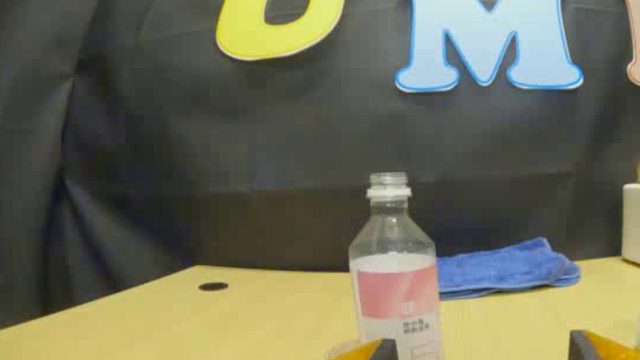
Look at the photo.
### How much extra depth does the surface at (245, 119) have over the surface at (504, 66)?
about 0.182 m

### What depth would a depth sensor at the camera report for the surface at (458, 233)?
about 0.646 m

### What's the distance from my viewpoint to the surface at (521, 148)?
about 0.606 m

### Judging by depth only, is the surface at (291, 216) nearer to the viewer than the surface at (489, 226)?
no

### What's the range from the camera to the surface at (627, 46)?
about 0.530 m

### Based on this photo, what's the distance between the surface at (627, 46) and the surface at (521, 148)?
about 0.363 m

### Checking: how far is the surface at (458, 233) from the surface at (291, 216)?
about 0.332 m

